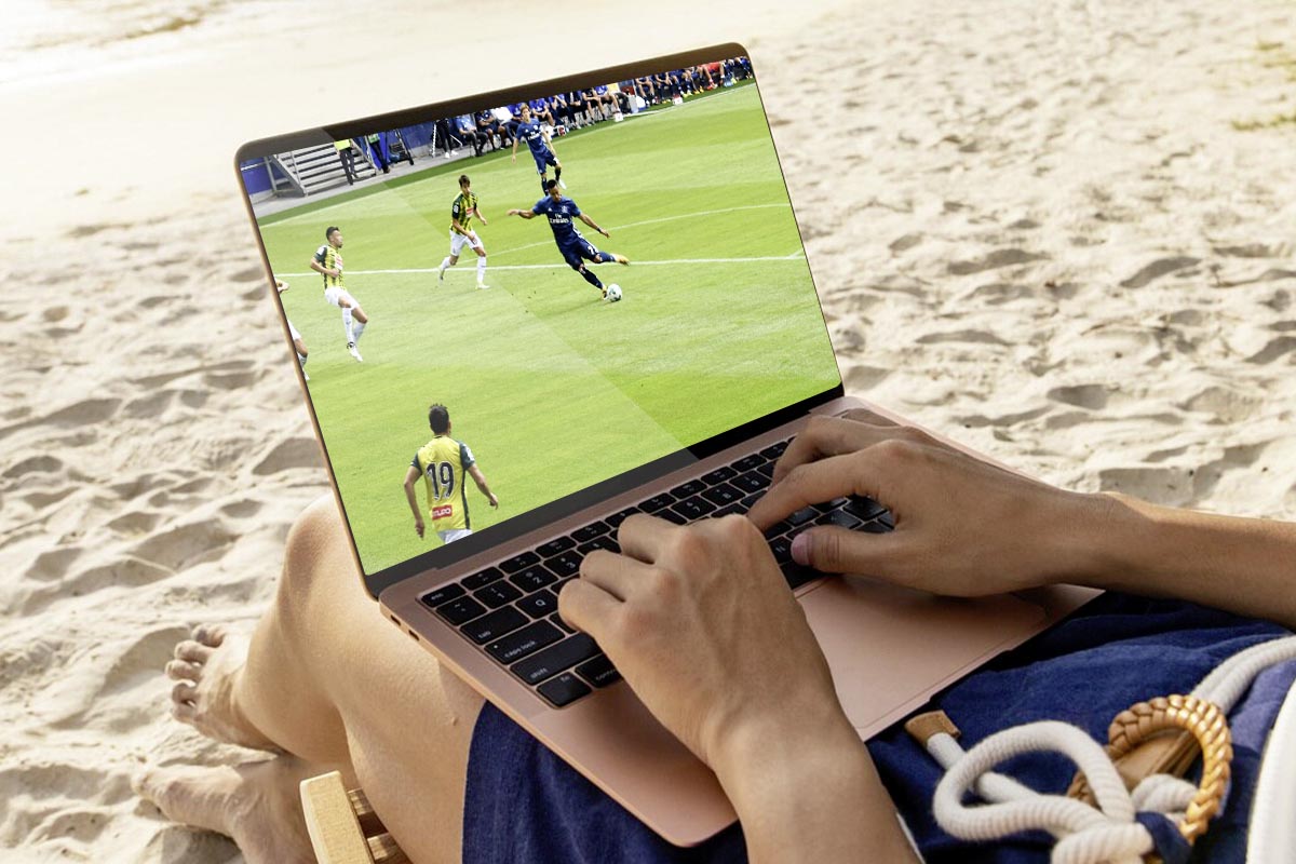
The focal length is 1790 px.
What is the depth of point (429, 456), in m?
0.82
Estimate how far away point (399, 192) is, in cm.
84.6
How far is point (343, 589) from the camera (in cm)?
85.8
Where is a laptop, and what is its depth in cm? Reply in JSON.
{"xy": [581, 388], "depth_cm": 89.3}
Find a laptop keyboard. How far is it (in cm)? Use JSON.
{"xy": [544, 567], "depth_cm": 80.1}
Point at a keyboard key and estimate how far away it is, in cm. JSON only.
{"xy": [556, 658], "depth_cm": 73.1}
